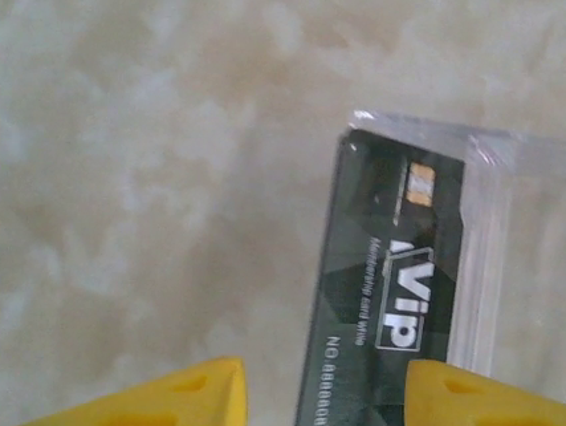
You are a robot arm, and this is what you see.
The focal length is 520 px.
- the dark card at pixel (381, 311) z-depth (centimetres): 14.0
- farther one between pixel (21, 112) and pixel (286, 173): pixel (21, 112)
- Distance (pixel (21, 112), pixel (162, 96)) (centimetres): 7.3
